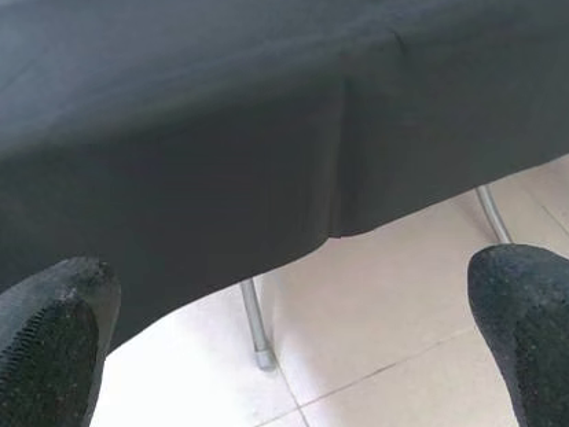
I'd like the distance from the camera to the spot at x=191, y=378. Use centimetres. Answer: ~89.2 cm
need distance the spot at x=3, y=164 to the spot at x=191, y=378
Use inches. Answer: ~27.7 in
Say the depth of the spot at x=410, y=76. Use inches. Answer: ~12.4 in
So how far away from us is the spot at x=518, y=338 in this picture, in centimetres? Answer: ~8.5 cm
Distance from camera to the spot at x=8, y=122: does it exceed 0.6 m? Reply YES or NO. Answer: NO
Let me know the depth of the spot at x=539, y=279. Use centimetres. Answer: ~8.4 cm
